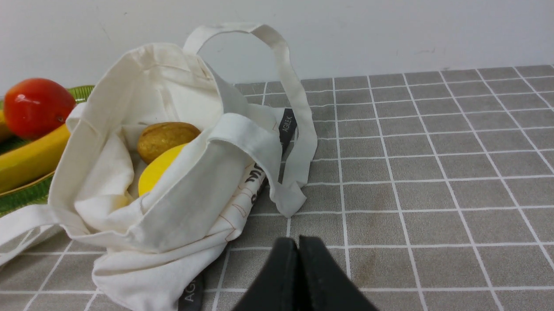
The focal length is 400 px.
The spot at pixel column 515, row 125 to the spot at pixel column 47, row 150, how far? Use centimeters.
51.3 cm
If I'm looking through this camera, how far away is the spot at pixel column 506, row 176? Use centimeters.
37.0 cm
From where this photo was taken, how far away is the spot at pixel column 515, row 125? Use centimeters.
43.7 cm
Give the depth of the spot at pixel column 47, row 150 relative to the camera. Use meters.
0.442 m
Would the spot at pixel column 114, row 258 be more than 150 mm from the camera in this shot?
Yep
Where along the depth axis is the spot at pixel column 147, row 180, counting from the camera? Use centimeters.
32.7 cm
